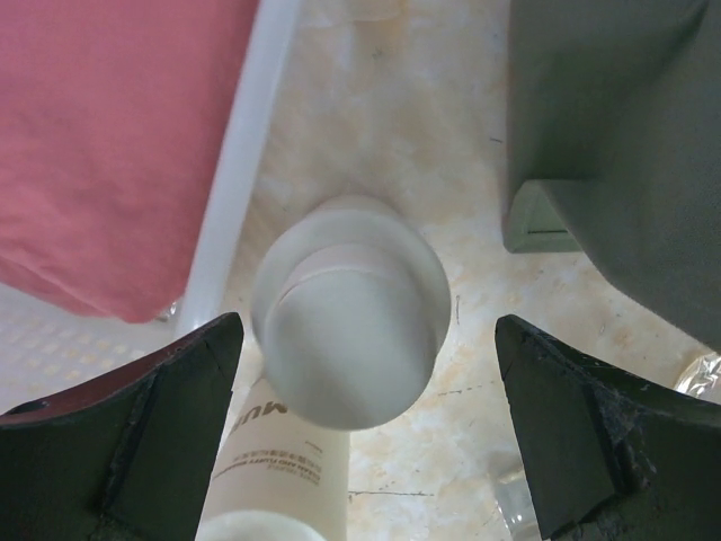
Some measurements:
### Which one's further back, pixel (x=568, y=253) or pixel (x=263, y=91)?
Pixel (x=568, y=253).

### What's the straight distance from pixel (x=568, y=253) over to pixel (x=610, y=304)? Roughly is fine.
Roughly 0.04m.

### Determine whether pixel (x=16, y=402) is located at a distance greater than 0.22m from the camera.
Yes.

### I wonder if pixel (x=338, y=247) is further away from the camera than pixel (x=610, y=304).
No.

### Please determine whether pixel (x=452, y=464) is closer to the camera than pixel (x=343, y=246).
No.

